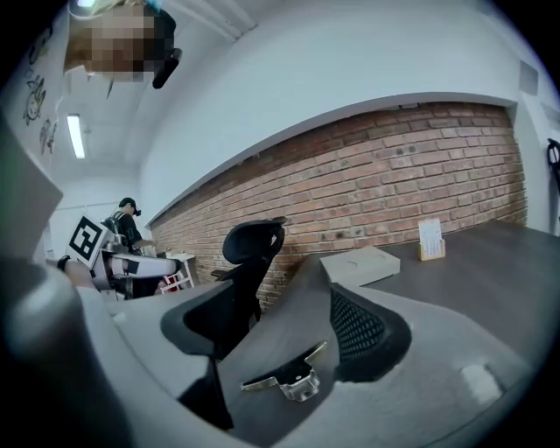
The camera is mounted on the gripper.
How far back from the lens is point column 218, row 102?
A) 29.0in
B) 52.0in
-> A
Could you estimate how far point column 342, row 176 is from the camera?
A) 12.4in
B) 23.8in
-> B
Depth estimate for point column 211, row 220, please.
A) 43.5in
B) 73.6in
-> A
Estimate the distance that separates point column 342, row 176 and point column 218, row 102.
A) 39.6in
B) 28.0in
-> A
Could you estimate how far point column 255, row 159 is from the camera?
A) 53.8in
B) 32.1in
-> B
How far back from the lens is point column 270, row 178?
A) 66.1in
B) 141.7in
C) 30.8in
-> C
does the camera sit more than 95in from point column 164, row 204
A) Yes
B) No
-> B
